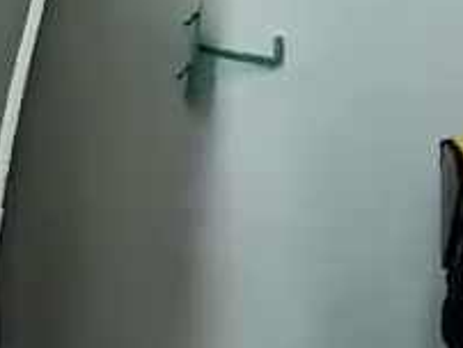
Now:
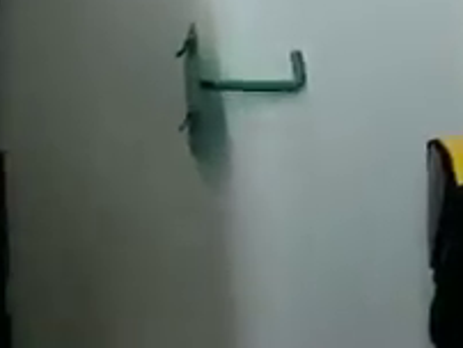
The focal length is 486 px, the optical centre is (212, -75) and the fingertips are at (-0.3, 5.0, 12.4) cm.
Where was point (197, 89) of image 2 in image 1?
[196, 50]
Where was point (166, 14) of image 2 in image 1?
out of view
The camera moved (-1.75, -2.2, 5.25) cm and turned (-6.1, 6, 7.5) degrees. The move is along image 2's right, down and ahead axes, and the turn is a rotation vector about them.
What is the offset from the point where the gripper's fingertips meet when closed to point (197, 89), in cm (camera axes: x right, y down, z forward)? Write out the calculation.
Same point in image 1: (196, 50)
Lens distortion: small
Corrected for the turn = (196, 50) rotated by (6.1, -6, -7.5) degrees = (159, 1)
Parallax in y = 1 − 89 = -88 px
Pixels from centre = 1 − (-75) = 76 px
Depth = (focal length × move down − pixels from centre × move ahead) ÷ parallax = (486 × (-2.2) − 76 × 5.25) ÷ (-88) = (-1069.2 − 399) ÷ (-88) = -1468.2 ÷ (-88) = 16.7 cm
Right of the camera ≈ -0.5 cm
Down from the camera ≈ 5.9 cm
Offset = (right, down, depth) − fingertips = (-0.5, 5.9, 16.7) − (-0.3, 5.0, 12.4) = (-0.2, 0.9, 4.3) cm
Would closing now pinch that exact spot? no
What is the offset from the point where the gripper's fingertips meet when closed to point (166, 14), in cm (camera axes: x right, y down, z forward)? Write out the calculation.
Same point in image 1: out of view, so can't triangulate
Depth ≈ 18.6 cm
Right of the camera = (x − centre x) × depth ÷ focal length = (166 − 212) × 18.6 ÷ 486 = -1.8 cm
Down from the camera = (y − centre y) × depth ÷ focal length = (14 − (-75)) × 18.6 ÷ 486 = 3.4 cm
Offset = (right, down, depth) − fingertips = (-1.8, 3.4, 18.6) − (-0.3, 5.0, 12.4) = (-1.5, -1.6, 6.2) cm
Would closing now pinch that exact spot? no
